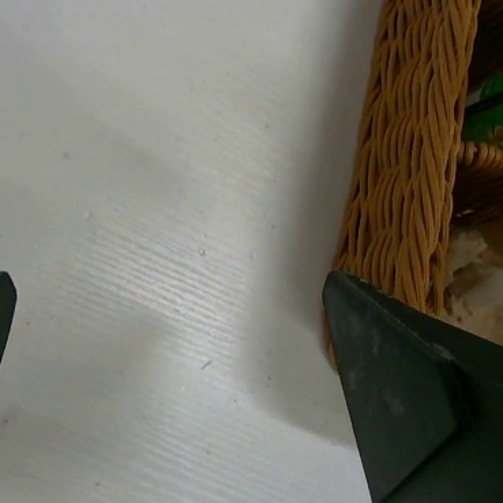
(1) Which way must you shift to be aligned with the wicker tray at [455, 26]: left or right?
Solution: Right, judging by the image.
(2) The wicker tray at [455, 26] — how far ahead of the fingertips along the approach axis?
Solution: Roughly 11.6 centimeters.
